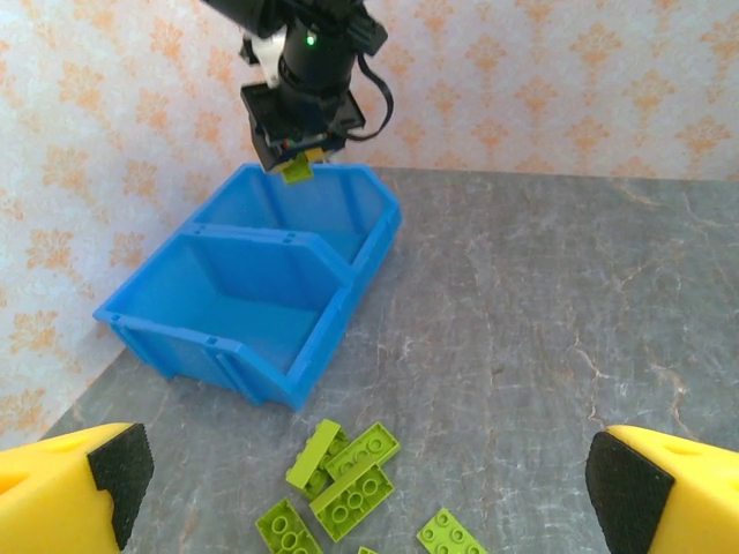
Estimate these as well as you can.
how far is the spot at column 126, row 221 from the spot at column 374, row 523 in real life
Give it in cm. Digits only.
48.0
how far is the spot at column 223, row 526 from the spot at column 269, row 80 in real life
Give it in cm. Digits only.
40.8
how far is the spot at column 155, row 271 from the spot at column 68, row 82 in real life
Give it in cm. Digits only.
23.4
By how much does the camera's distance to the spot at column 155, row 271 exceed its distance to the spot at column 223, row 526? Give it in cm. Digits only.
14.1
From this vantage point, how far off is the spot at column 269, row 80? Give it in cm. Digits only.
41.8
Check which of the spot at column 374, row 523 and the spot at column 146, row 51 is farther from the camera.
spot at column 146, row 51
